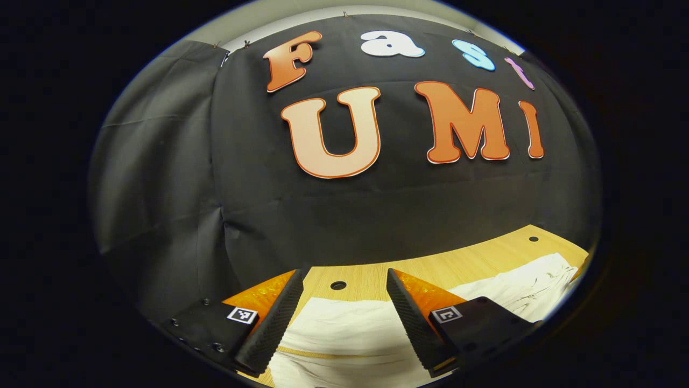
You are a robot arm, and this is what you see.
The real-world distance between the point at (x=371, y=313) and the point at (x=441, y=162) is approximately 55.2 centimetres.
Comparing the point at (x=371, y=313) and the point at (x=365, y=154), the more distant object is the point at (x=365, y=154).
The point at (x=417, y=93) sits 41.4 centimetres from the camera.
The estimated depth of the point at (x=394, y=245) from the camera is 61.8 centimetres.
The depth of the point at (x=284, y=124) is 52.0 centimetres.
